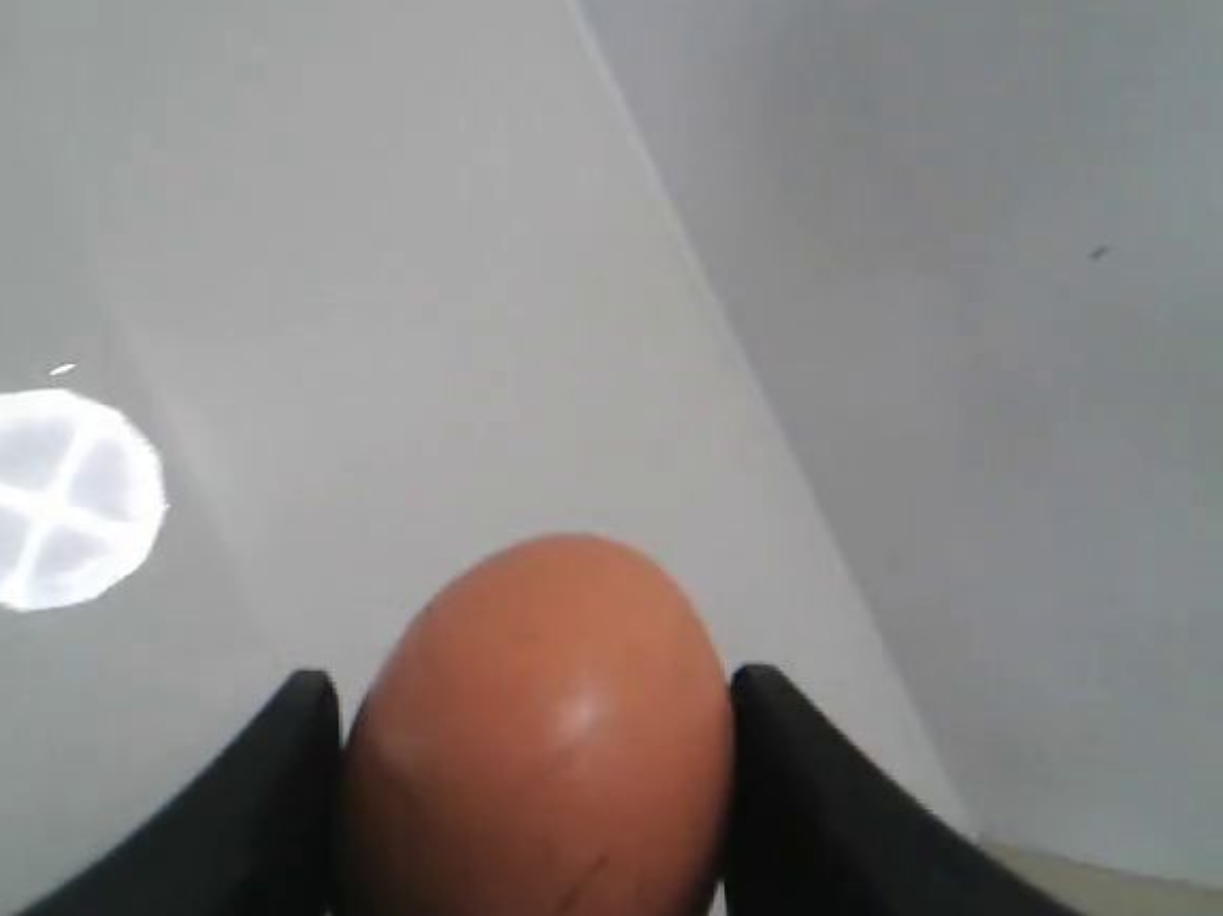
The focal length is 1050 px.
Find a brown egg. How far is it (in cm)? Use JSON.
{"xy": [537, 774], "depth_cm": 9.1}
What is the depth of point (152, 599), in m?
0.599
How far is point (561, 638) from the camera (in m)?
0.097
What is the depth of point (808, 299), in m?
0.772
